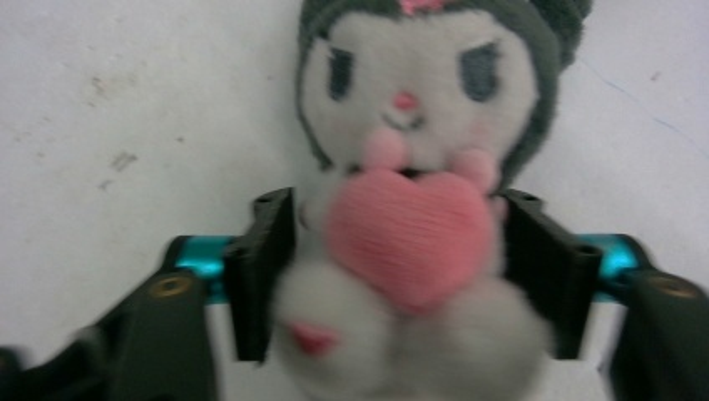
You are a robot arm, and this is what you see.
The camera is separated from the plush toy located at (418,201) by 0.06 m.
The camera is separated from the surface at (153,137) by 0.13 m.
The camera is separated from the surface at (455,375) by 0.06 m.
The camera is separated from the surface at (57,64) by 0.14 m.
